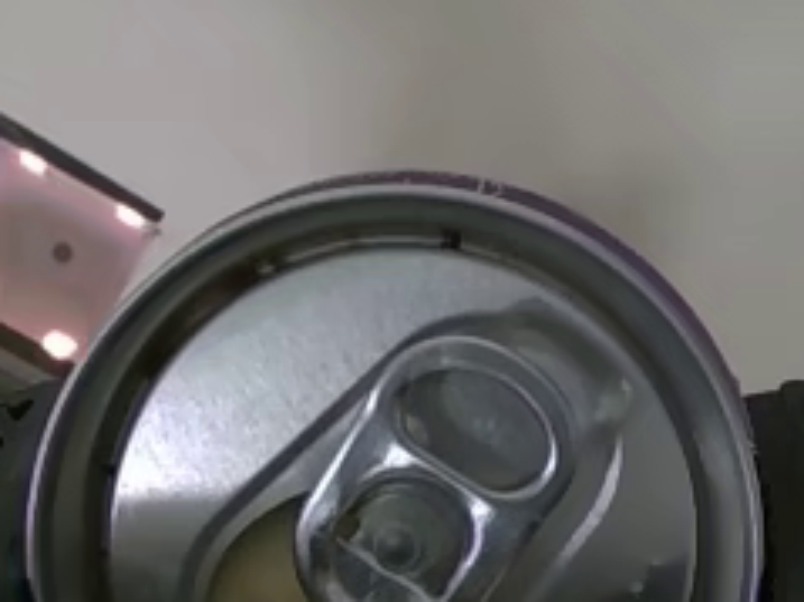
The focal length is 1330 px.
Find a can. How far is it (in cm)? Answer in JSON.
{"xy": [395, 546], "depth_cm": 9.4}
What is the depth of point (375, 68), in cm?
25.4
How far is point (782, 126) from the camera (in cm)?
25.4
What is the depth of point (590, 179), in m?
0.255
